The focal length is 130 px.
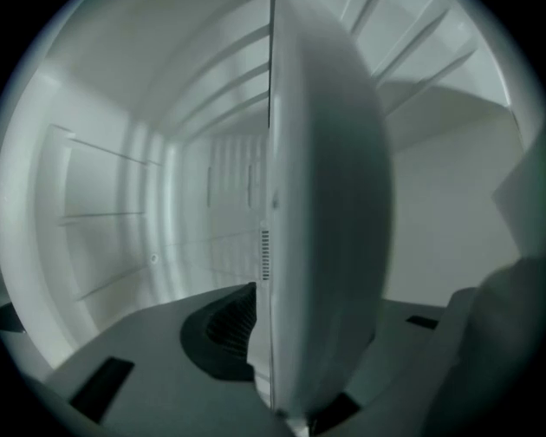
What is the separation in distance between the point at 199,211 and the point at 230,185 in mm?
58

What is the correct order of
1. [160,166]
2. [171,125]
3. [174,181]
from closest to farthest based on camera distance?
1. [171,125]
2. [160,166]
3. [174,181]

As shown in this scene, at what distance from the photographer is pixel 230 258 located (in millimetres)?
177

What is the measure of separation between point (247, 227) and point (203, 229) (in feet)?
0.210

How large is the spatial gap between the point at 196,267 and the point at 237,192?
5.11 inches

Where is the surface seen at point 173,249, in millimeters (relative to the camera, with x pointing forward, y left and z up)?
(167, 149, -46)

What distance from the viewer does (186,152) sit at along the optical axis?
6.21 inches

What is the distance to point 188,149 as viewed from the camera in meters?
0.157

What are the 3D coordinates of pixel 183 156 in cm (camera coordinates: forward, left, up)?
(15.8, 13.0, 9.0)

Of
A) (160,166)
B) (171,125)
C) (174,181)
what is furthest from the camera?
(174,181)

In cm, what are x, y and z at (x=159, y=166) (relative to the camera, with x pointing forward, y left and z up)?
(13.9, 15.4, 7.0)

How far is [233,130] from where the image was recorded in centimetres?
14.6

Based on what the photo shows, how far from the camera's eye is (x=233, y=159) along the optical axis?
165mm

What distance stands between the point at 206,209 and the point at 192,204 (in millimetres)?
23

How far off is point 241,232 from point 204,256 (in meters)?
0.068

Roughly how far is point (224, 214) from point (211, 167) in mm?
68

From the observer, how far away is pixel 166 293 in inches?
5.87

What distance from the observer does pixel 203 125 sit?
0.422 ft

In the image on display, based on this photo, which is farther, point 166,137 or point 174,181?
point 174,181

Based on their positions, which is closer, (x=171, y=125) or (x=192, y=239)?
(x=171, y=125)

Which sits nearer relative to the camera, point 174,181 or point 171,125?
point 171,125

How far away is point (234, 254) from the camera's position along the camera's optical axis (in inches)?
6.97

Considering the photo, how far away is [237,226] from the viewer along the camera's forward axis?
174mm
